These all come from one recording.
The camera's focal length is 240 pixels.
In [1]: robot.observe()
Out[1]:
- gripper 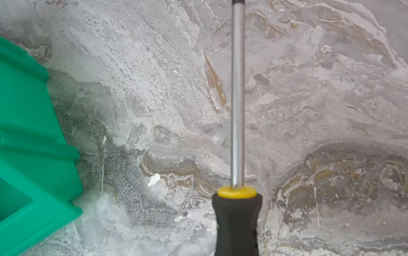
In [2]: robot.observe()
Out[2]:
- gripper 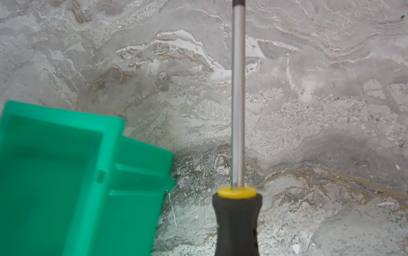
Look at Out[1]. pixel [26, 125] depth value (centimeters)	20.4
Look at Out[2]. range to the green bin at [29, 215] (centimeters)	22.9
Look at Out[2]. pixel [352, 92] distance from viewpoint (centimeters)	16.7
